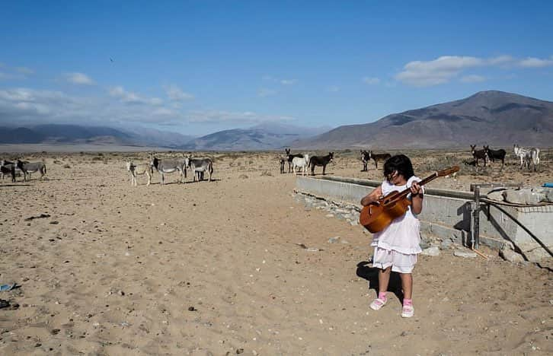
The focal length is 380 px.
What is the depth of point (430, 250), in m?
7.293
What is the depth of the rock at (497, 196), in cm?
813.3
